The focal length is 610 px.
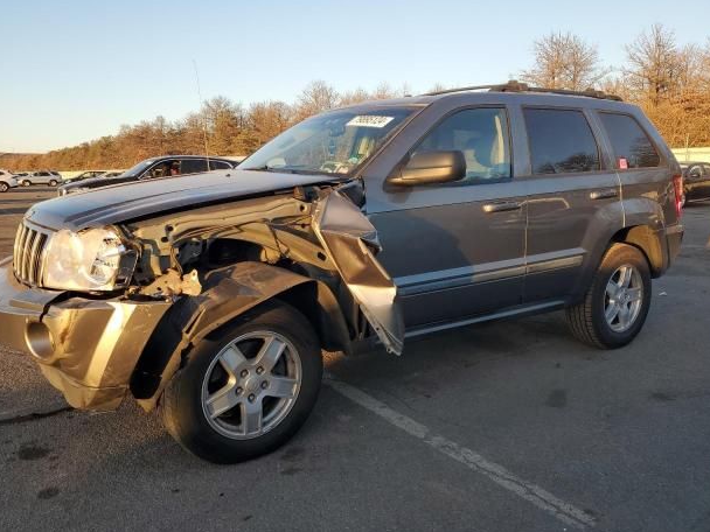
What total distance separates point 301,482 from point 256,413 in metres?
0.43

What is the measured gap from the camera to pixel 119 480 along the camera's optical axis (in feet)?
9.87

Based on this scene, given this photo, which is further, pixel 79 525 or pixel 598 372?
pixel 598 372

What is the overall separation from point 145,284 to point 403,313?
1578 mm

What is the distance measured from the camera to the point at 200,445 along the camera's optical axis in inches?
119

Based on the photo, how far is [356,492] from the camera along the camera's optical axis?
115 inches

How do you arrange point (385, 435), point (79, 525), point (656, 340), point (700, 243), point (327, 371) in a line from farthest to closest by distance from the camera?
1. point (700, 243)
2. point (656, 340)
3. point (327, 371)
4. point (385, 435)
5. point (79, 525)

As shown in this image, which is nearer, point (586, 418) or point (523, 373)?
point (586, 418)

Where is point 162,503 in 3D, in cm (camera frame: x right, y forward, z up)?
(-89, 281, -110)

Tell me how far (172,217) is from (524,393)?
104 inches

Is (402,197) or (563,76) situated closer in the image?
(402,197)

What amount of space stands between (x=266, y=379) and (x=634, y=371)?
2966mm

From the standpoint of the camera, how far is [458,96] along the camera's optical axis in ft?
13.6

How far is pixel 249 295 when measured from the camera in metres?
3.00

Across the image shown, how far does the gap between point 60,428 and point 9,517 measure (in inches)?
35.6

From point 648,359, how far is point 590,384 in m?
0.86

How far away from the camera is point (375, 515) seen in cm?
274

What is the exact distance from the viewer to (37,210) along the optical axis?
340 cm

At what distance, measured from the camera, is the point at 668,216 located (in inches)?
213

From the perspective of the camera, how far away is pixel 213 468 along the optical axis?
312 centimetres

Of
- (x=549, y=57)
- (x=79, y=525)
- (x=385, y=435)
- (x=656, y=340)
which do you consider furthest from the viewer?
(x=549, y=57)

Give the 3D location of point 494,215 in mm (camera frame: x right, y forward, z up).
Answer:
(941, 4127, 343)

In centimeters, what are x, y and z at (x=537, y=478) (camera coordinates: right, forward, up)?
(92, 308, -107)
